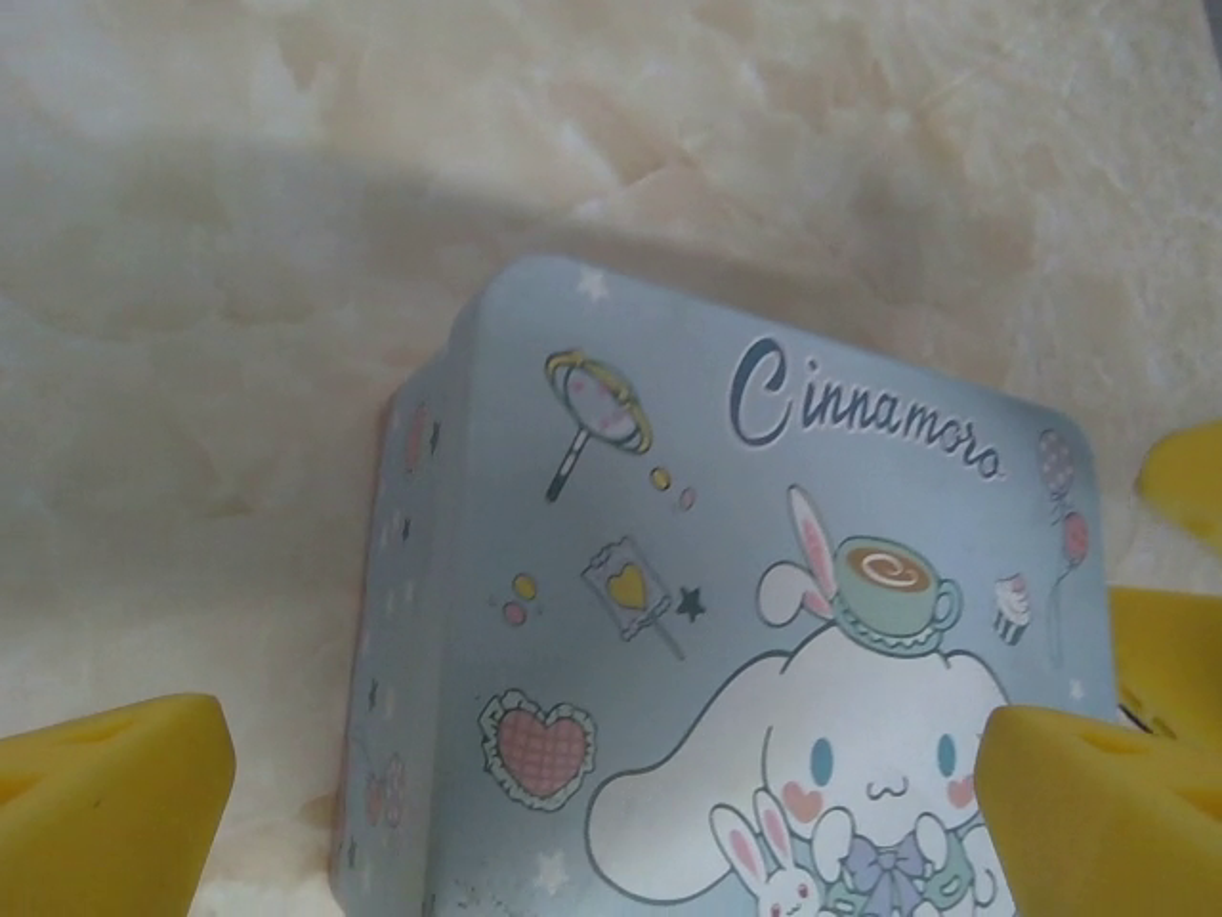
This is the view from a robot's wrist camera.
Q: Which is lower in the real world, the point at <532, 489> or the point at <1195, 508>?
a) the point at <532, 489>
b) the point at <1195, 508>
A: a
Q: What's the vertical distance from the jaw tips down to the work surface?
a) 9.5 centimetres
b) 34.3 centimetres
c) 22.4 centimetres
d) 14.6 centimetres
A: a
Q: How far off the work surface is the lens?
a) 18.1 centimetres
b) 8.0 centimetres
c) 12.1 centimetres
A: a
